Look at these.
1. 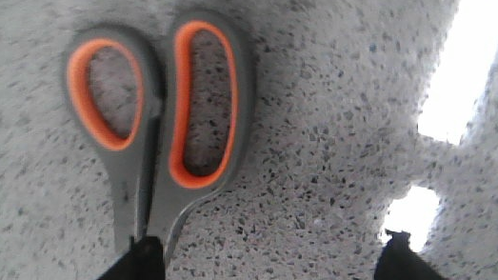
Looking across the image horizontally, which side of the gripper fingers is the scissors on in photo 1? left
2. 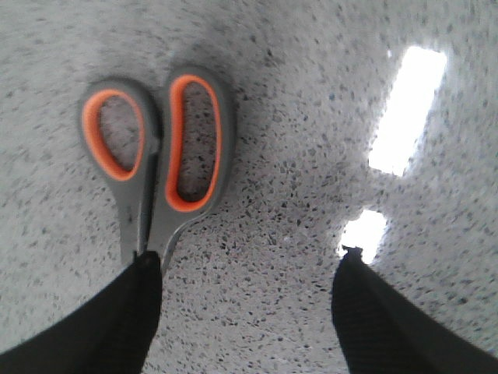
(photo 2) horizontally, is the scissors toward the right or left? left
